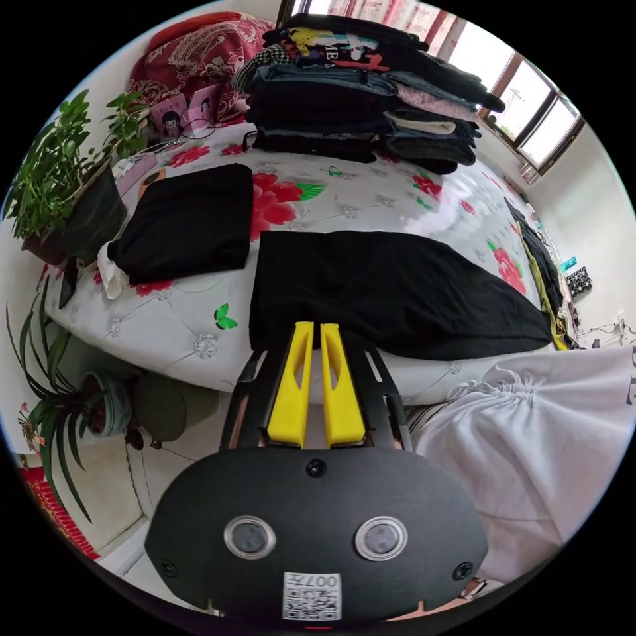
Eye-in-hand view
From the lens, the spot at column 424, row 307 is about 243 mm away.
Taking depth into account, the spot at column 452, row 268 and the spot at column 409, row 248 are 97 mm apart.
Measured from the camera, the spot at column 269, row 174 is 303 mm away.
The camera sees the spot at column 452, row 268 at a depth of 273 mm.
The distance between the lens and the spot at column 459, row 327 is 250 mm.
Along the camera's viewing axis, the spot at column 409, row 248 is 260 mm out.
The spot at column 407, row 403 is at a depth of 235 mm.
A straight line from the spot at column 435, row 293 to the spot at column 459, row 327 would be 70 mm long.
